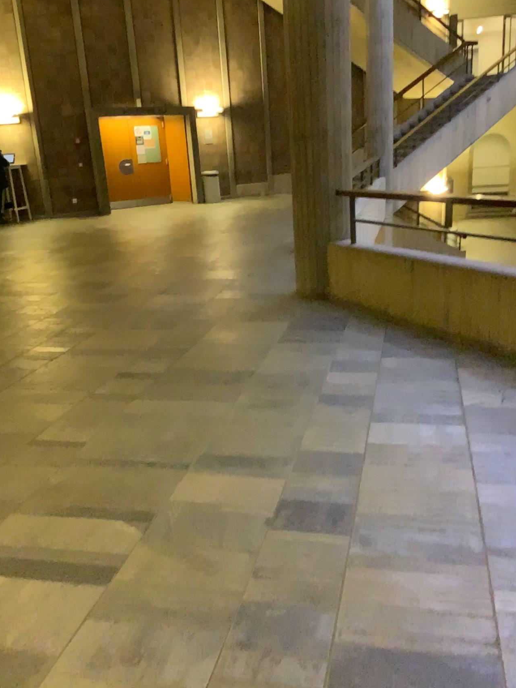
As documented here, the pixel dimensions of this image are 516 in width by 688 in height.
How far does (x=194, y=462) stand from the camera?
294cm

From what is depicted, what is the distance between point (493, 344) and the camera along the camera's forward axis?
160 inches

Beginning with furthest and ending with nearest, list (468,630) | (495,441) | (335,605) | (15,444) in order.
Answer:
1. (15,444)
2. (495,441)
3. (335,605)
4. (468,630)

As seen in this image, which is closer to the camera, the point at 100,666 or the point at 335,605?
the point at 100,666

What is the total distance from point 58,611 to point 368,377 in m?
2.27

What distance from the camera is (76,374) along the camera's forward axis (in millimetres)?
4133

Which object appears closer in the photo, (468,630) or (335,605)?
(468,630)

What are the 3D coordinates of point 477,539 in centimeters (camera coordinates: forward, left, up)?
(223, -76, -67)

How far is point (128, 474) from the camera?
2866mm

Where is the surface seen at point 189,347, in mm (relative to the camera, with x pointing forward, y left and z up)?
(4518, 481, -24)

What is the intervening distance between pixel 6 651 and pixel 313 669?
0.88m

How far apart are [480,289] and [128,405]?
7.54ft

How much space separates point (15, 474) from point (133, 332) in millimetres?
2105

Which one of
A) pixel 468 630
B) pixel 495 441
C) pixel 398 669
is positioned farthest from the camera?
pixel 495 441

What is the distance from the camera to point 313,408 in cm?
344

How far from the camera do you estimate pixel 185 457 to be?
300 centimetres

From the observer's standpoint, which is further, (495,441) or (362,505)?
(495,441)

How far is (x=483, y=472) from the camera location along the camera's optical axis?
2660 millimetres

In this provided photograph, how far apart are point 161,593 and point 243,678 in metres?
0.46

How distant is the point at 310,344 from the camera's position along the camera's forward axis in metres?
4.49

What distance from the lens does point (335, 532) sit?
234cm

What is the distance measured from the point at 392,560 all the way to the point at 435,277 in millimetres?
2713

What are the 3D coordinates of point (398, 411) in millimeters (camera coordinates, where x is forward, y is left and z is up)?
(3316, -723, -346)
